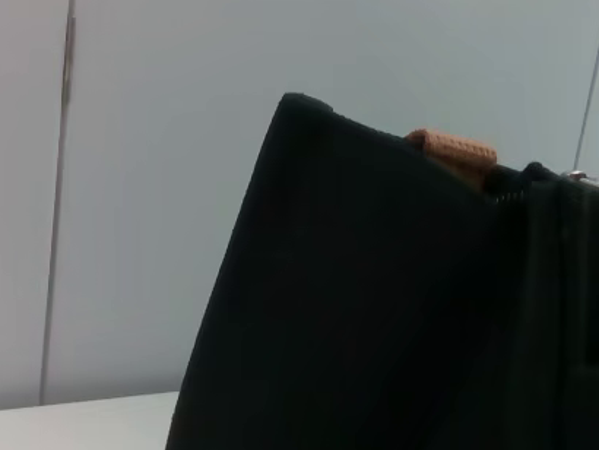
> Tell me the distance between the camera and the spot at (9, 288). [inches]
The spot at (9, 288) sits about 19.2 inches away.
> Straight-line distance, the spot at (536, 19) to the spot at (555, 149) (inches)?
roughly 4.0 inches
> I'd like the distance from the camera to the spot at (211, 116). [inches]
It's roughly 20.1 inches from the lens.
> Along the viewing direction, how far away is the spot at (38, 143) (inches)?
It's about 18.6 inches away.
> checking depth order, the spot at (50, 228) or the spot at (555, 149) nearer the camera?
The spot at (50, 228) is nearer.
